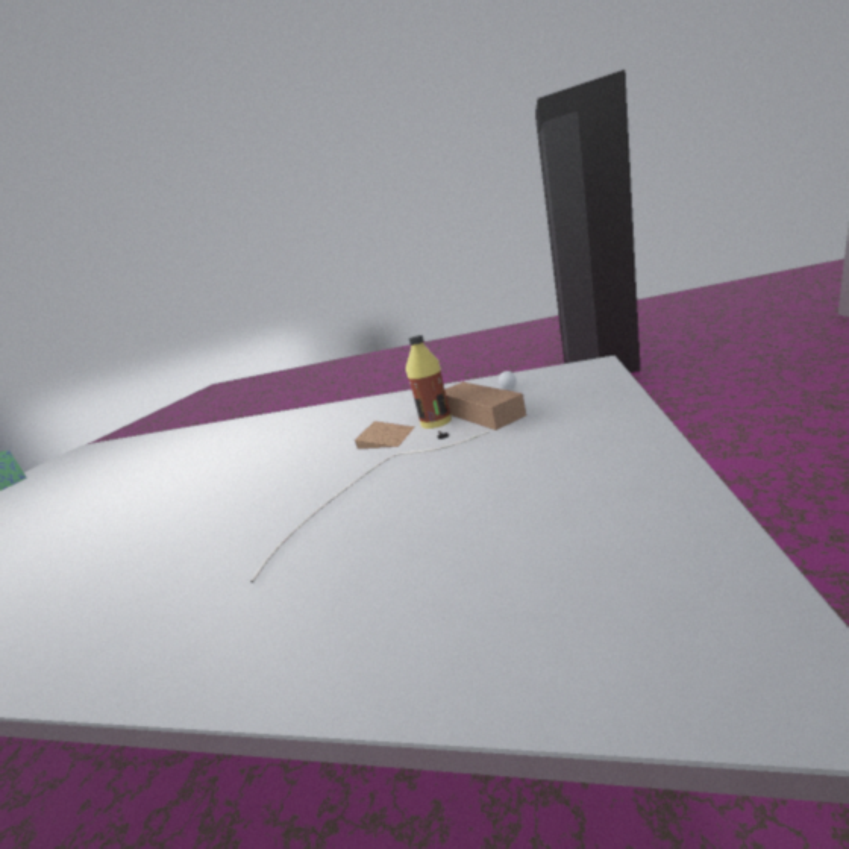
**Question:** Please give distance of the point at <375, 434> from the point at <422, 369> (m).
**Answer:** 0.17

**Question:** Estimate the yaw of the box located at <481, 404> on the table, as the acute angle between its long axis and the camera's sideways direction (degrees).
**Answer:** 59

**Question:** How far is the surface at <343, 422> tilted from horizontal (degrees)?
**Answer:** 0

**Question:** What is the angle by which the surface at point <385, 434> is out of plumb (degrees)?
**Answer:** 76

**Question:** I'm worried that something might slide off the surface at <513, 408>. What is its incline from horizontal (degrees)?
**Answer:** 89

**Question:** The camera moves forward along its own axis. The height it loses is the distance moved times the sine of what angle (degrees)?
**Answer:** 21

